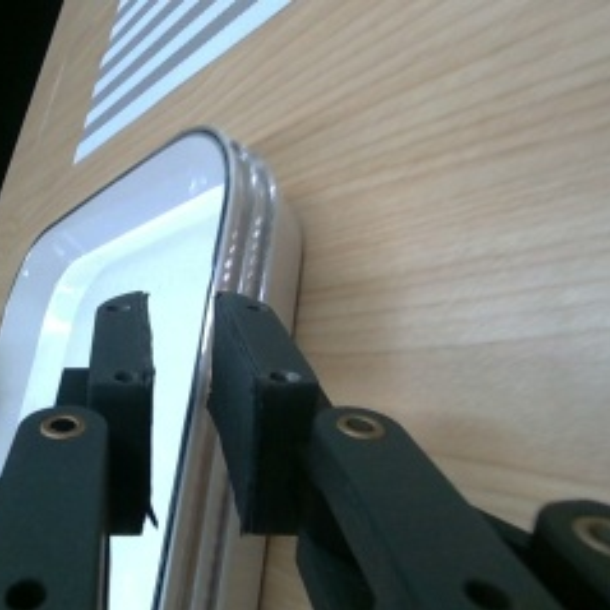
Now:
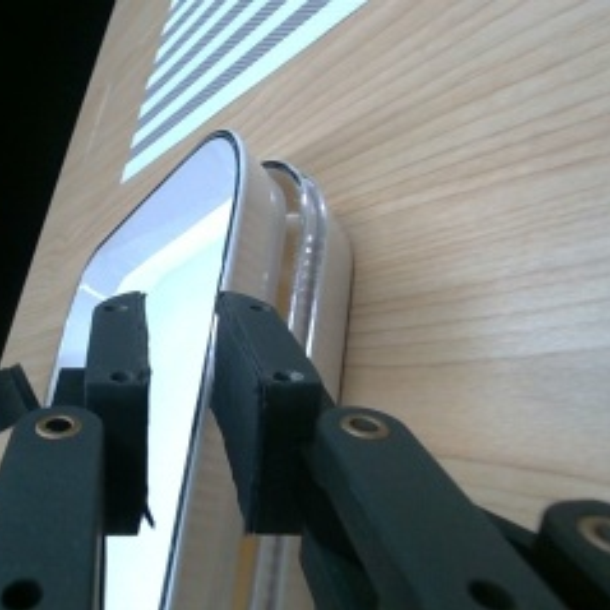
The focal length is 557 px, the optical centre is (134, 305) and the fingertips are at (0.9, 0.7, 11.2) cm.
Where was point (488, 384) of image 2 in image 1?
[432, 373]
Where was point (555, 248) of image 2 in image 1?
[499, 235]
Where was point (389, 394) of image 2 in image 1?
[335, 383]
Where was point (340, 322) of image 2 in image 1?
[289, 309]
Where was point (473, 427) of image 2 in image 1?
[416, 417]
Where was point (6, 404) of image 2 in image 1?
out of view
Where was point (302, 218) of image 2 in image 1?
[251, 200]
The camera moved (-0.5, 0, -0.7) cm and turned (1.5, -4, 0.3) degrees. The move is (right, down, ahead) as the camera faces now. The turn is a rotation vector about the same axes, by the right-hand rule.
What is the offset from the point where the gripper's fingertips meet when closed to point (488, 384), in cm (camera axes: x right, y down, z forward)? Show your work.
In image 1: (432, 373)
Lens distortion: small
With the camera's turn undone = (432, 373) rotated by (-1.5, 4, -0.3) degrees = (486, 389)
Shift in y = 389 − 384 = 5 px, too small to triangulate
Depth by eye ≈ 10.7 cm
Right of the camera = (x − centre x) × depth ÷ focal length = (488 − 134) × 10.7 ÷ 557 = 6.8 cm
Down from the camera = (y − centre y) × depth ÷ focal length = (384 − 305) × 10.7 ÷ 557 = 1.5 cm
From the fingertips = (right, down, depth) − fingertips = (6.8, 1.5, 10.7) − (0.9, 0.7, 11.2) = (5.9, 0.8, -0.5) cm
Would the fingertips close on that exact spot? no
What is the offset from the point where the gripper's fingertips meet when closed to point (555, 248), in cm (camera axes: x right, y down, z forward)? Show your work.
In image 1: (499, 235)
Lens distortion: small
With the camera's turn undone = (499, 235) rotated by (-1.5, 4, -0.3) degrees = (556, 245)
Shift in y = 245 − 248 = -3 px, too small to triangulate
Depth by eye ≈ 10.5 cm
Right of the camera = (x − centre x) × depth ÷ focal length = (555 − 134) × 10.5 ÷ 557 = 7.9 cm
Down from the camera = (y − centre y) × depth ÷ focal length = (248 − 305) × 10.5 ÷ 557 = -1.1 cm
From the fingertips = (right, down, depth) − fingertips = (7.9, -1.1, 10.5) − (0.9, 0.7, 11.2) = (7.0, -1.8, -0.7) cm
Would the fingertips close on that exact spot? no
